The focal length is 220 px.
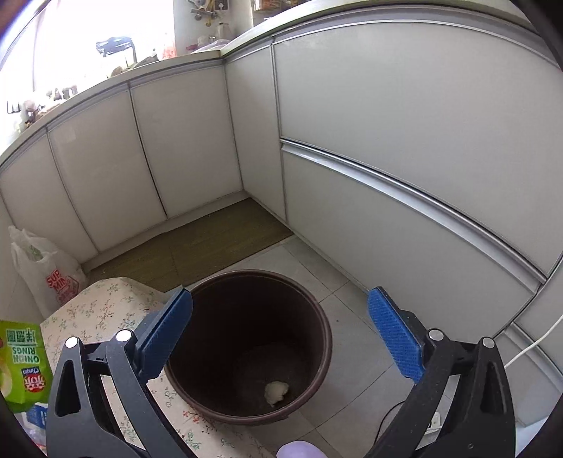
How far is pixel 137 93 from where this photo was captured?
57.2 cm

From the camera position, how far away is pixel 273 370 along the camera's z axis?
1.491ft

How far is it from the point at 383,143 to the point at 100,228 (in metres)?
1.08

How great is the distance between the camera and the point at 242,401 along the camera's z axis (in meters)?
0.38

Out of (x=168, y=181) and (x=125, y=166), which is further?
(x=168, y=181)

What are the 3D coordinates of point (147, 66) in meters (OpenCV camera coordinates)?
(-0.506, -0.618, 0.525)

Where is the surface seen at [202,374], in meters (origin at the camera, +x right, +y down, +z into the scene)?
(-0.151, 0.273, 0.326)

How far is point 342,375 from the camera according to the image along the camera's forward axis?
0.44 metres

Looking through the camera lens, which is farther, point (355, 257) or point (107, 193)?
point (107, 193)

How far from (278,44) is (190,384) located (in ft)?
2.50

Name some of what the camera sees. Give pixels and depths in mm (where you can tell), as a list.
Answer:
- dark brown round bin (316, 338)
- woven mat (197, 242): 901 mm

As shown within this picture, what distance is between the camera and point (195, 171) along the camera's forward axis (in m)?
0.89

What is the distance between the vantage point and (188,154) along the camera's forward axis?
835 mm

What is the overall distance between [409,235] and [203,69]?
925 mm

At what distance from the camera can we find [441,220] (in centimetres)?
28.9

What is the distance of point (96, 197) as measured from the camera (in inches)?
25.90

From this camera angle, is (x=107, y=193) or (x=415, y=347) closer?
(x=415, y=347)

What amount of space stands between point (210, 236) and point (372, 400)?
2.823 feet
